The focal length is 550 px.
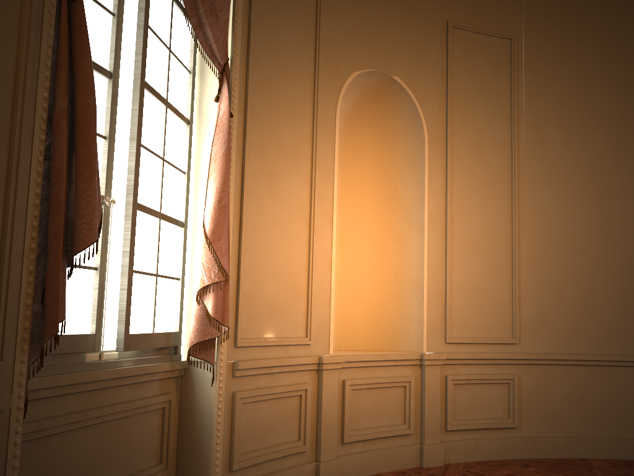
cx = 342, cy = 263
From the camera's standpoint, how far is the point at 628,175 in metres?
5.00

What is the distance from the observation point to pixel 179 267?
3204mm

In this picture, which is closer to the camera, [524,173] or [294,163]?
[294,163]

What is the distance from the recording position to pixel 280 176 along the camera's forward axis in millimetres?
3650

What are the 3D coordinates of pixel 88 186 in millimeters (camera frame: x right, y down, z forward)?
(-922, -280, 1997)

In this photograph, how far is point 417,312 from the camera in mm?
4552

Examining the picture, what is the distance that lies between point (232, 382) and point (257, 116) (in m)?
1.65

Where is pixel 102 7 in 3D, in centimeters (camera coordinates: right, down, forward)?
(-115, -122, 262)

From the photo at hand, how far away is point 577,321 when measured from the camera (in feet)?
16.0

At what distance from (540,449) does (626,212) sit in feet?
7.37

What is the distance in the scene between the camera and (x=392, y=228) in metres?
4.76

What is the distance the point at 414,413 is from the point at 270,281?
1.72 meters

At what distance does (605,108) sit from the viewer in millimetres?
5075

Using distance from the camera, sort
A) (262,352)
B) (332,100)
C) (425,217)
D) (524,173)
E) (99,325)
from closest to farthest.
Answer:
1. (99,325)
2. (262,352)
3. (332,100)
4. (425,217)
5. (524,173)

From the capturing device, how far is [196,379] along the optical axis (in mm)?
3200

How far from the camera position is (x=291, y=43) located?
379 centimetres

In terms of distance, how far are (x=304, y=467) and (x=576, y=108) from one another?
3953 mm

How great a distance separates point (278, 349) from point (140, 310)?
3.46 ft

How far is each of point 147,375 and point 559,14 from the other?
480 cm

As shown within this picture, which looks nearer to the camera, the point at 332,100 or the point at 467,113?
the point at 332,100

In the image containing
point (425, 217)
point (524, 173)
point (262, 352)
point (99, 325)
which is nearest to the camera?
point (99, 325)

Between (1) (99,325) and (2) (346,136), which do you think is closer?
(1) (99,325)

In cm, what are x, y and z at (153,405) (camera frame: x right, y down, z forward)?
(-102, 76, 295)
